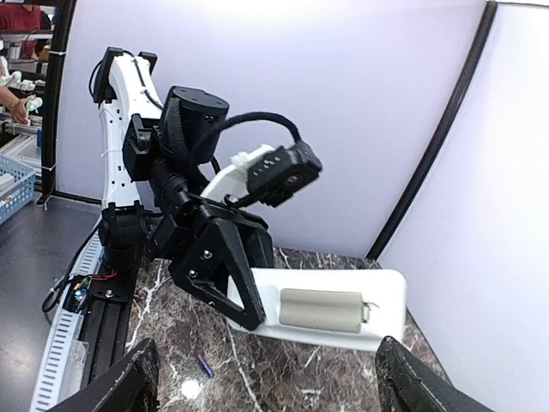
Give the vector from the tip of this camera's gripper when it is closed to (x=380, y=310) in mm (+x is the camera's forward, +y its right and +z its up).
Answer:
(52, 62, -5)

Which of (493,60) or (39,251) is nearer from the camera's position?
(39,251)

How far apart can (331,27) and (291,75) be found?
0.498 feet

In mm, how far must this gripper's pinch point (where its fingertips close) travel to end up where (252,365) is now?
429

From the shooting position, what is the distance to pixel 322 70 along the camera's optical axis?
0.629 meters

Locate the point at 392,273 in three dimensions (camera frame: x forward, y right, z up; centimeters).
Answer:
(15.4, 7.2, -3.8)

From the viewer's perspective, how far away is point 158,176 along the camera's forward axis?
0.281 metres

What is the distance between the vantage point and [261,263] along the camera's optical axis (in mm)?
236

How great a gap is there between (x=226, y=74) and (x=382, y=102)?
1.335ft

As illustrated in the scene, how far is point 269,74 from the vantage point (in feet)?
2.009

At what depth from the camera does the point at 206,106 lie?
0.798ft

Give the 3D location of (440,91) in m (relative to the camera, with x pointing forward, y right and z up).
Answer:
(0.710, 0.508, 0.336)

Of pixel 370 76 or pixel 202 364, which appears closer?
pixel 202 364

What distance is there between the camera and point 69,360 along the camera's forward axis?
331 millimetres

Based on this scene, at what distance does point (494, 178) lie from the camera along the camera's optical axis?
585 millimetres

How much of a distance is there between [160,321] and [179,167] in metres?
0.332

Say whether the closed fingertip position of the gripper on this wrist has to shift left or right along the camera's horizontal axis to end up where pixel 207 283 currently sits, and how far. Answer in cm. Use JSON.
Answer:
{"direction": "left", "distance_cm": 4.6}

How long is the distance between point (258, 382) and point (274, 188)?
37.6 centimetres

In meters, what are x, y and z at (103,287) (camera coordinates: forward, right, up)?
(0.470, -0.300, -0.148)

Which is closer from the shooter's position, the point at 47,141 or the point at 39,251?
the point at 39,251

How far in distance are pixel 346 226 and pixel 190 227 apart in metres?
0.749

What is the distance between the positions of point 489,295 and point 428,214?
31.7cm

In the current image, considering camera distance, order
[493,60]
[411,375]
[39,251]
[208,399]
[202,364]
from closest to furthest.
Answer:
[411,375] < [208,399] < [202,364] < [39,251] < [493,60]

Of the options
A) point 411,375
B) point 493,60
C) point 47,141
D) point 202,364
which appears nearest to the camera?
point 411,375

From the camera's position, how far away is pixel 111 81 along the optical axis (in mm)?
412

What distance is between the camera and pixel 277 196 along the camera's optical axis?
0.744 feet

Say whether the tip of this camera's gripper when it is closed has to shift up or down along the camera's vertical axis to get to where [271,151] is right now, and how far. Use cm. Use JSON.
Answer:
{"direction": "up", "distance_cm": 9.2}
